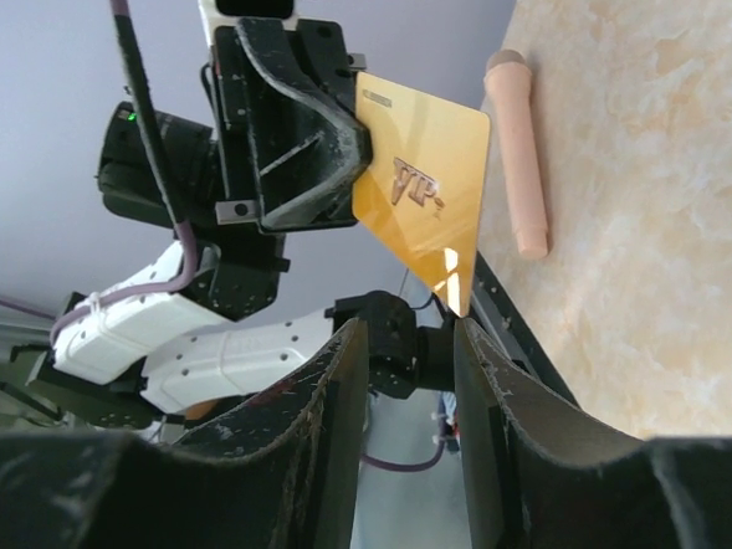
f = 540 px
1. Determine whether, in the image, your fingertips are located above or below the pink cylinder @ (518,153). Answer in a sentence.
In the image, the fingertips are below the pink cylinder @ (518,153).
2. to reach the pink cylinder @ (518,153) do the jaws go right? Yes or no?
Yes.
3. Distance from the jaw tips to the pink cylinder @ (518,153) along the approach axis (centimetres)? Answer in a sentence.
In the pointing direction, the distance still to close between the jaws and the pink cylinder @ (518,153) is 31.7 centimetres.
